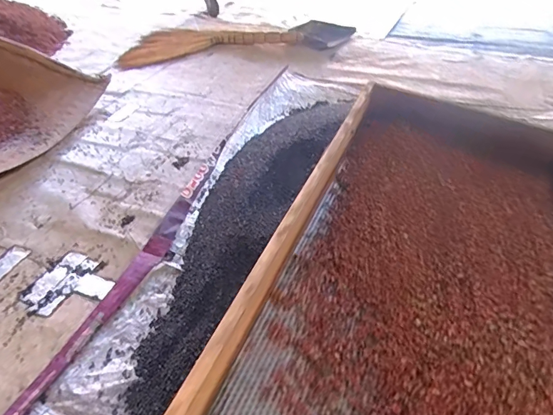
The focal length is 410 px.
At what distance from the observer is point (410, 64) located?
160.4 centimetres

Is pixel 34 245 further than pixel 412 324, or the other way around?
pixel 34 245

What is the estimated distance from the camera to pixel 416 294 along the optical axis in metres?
0.612

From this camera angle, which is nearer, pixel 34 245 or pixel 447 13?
pixel 34 245

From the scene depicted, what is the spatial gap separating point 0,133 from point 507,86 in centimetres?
167.4

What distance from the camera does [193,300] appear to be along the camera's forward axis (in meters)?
0.798

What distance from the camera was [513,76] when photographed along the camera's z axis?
1506 mm

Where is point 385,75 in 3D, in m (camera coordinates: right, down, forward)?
(0.406, -0.492, 1.543)

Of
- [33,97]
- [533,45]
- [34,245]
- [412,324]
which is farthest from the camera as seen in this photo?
[533,45]

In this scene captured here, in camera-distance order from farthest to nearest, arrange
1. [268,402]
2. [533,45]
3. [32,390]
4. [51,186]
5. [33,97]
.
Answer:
[533,45], [33,97], [51,186], [32,390], [268,402]

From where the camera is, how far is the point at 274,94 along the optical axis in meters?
1.391

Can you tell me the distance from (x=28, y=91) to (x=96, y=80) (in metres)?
0.222

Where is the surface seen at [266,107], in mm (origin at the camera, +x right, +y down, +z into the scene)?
(-34, -325, 1345)

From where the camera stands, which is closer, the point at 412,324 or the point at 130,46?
the point at 412,324

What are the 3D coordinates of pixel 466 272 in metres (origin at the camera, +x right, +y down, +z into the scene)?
(0.297, 0.102, 0.643)

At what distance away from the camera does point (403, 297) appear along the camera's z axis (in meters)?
0.607

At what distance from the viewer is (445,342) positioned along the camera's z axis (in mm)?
561

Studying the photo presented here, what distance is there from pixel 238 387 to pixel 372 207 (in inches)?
15.54

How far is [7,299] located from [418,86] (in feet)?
4.507

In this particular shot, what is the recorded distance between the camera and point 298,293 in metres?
0.591

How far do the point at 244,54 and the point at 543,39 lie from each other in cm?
126.0

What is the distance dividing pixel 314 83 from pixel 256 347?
1150 millimetres

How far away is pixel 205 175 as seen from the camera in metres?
1.099
